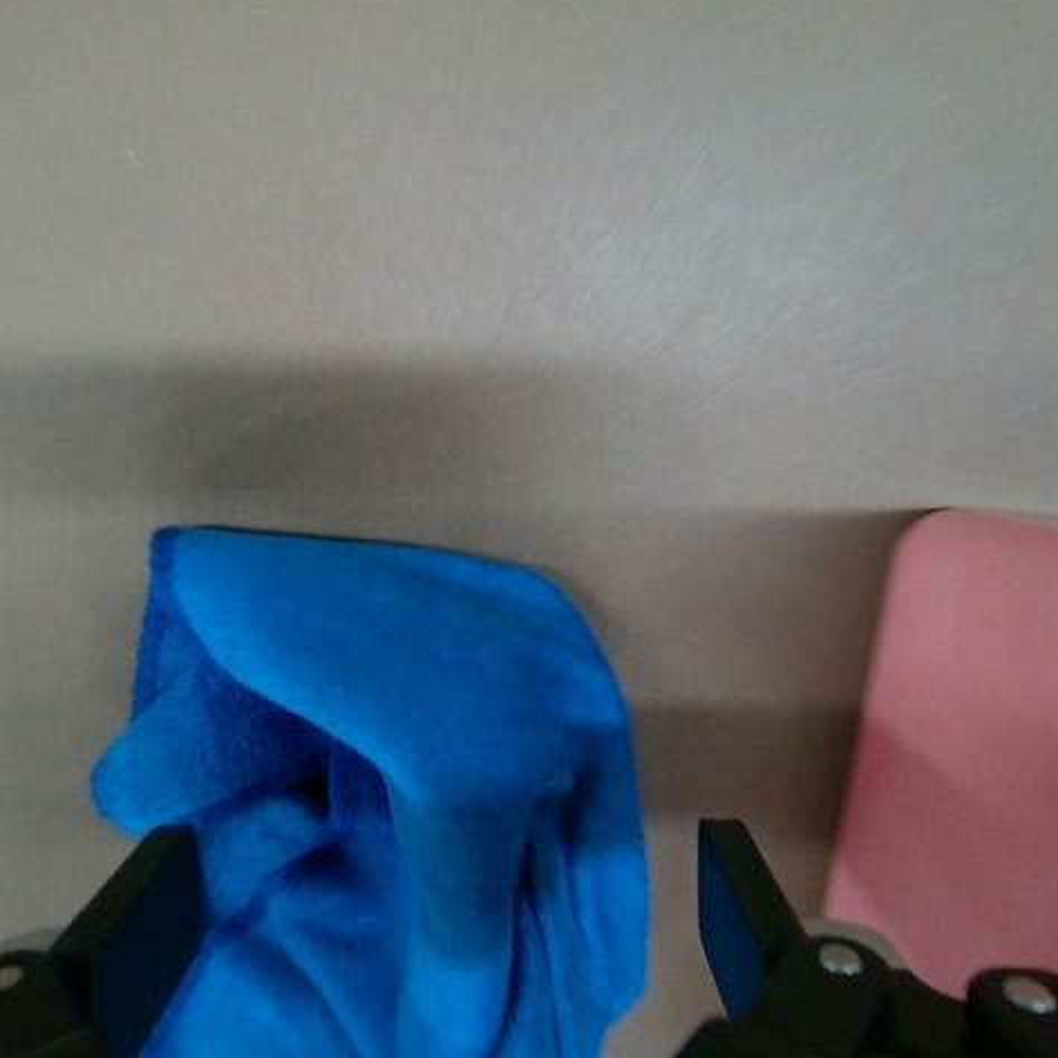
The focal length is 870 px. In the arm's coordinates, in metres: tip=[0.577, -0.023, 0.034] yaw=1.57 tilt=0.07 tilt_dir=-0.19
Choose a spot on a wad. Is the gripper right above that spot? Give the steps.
Wad: at (390, 770)
Where the gripper would land: (449, 839)
Offset right in the image ≈ -0.011 m
Offset up in the image ≈ 0.014 m
Image right, in the arm's axes = (cos(yaw), sin(yaw)) = (cos(1.57), sin(1.57)) = (0.001, 1.000)
Image up, in the arm's axes = (-sin(yaw), cos(yaw)) = (-1.000, 0.001)
Move = offset right * image right + offset up * image up = -0.011 * (0.001, 1.000) + 0.014 * (-1.000, 0.001) = (-0.014, -0.011) m
Target = tip + move = (0.577, -0.023) + (-0.014, -0.011) = (0.563, -0.034) m
Distance to move = sqrt((-0.014)^2 + (-0.011)^2) = 0.018 m
Lined up (within 0.02 m)? 0.018 < 0.02, so yes
